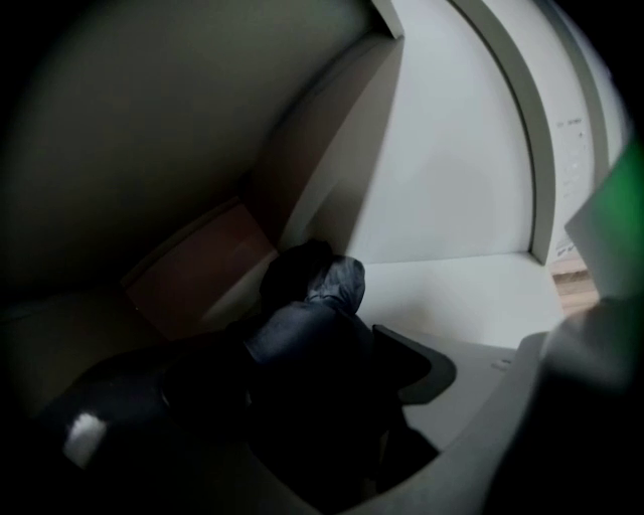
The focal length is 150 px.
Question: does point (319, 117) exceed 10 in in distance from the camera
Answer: no

